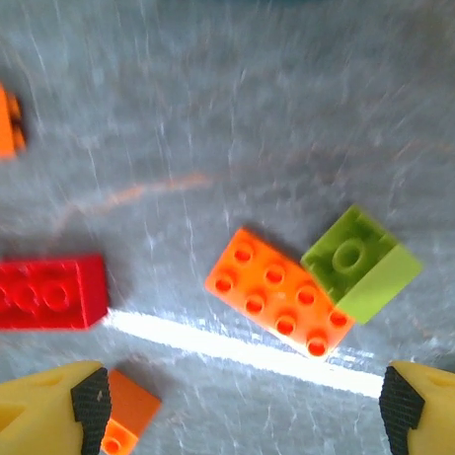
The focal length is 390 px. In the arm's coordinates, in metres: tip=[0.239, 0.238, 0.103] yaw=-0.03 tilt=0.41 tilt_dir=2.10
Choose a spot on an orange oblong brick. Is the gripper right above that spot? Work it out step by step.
Orange oblong brick: pixel (279, 291)
Spot straight below the gripper: (283, 295)
Offset right in the image ≈ -0.002 m
Offset up in the image ≈ 0.002 m
Image right, in the arm's axes = (cos(yaw), sin(yaw)) = (cos(-0.03), sin(-0.03)) = (1.000, -0.030)
Image up, in the arm's axes = (-sin(yaw), cos(yaw)) = (0.030, 1.000)
Move = offset right × image right + offset up × image up = -0.002 × (1.000, -0.030) + 0.002 × (0.030, 1.000) = (-0.002, 0.002) m
New position = tip + move = (0.239, 0.238) + (-0.002, 0.002) = (0.237, 0.240) m
Distance to move = √((-0.002)² + 0.002²) = 0.003 m
Lined up (within 0.02 m)? 0.003 < 0.02, so yes
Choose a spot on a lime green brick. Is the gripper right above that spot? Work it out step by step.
Lime green brick: pixel (363, 262)
Spot straight below the gripper: (283, 295)
Offset right in the image ≈ 0.031 m
Offset up in the image ≈ 0.019 m
Image right, in the arm's axes = (cos(yaw), sin(yaw)) = (cos(-0.03), sin(-0.03)) = (1.000, -0.030)
Image up, in the arm's axes = (-sin(yaw), cos(yaw)) = (0.030, 1.000)
Move = offset right × image right + offset up × image up = 0.031 × (1.000, -0.030) + 0.019 × (0.030, 1.000) = (0.032, 0.018) m
New position = tip + move = (0.239, 0.238) + (0.032, 0.018) = (0.271, 0.256) m
Distance to move = √(0.032² + 0.018²) = 0.037 m
Lined up (within 0.02 m)? 0.037 ≥ 0.02, so no
